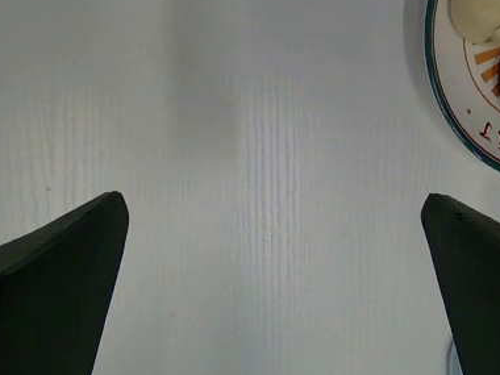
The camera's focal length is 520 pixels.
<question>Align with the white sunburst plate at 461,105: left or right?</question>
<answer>Right!</answer>
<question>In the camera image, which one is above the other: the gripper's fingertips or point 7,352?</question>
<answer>The gripper's fingertips appear above point 7,352 in the camera image.</answer>
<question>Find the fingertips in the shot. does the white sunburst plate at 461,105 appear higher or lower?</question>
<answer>In the shot, the white sunburst plate at 461,105 appears higher than the fingertips.</answer>
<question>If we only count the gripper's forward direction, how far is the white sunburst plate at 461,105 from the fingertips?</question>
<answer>15.5 cm from the fingertips.</answer>
